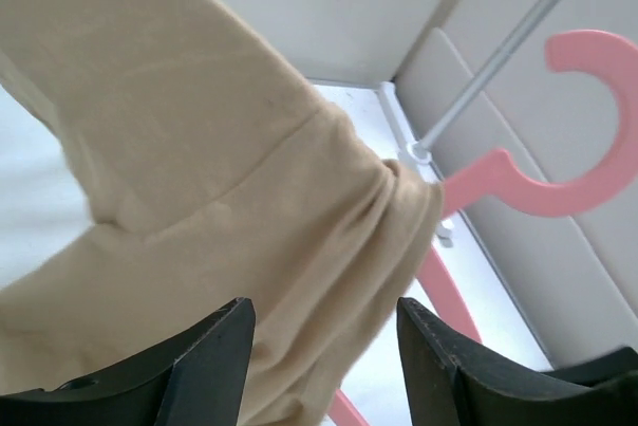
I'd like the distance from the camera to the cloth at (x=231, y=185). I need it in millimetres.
201

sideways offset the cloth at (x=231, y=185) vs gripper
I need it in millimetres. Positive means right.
-46

